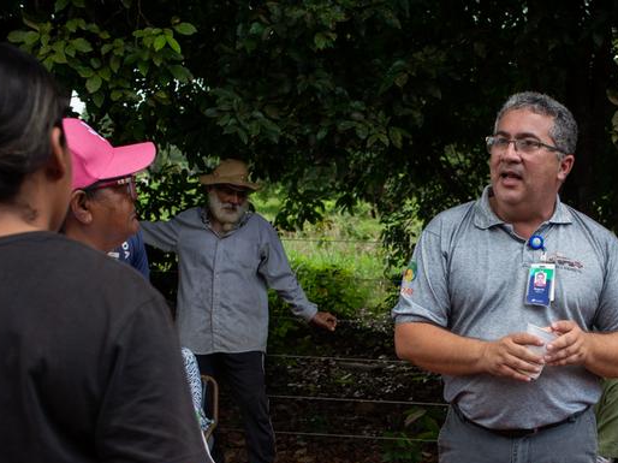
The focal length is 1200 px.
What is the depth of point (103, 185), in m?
3.31
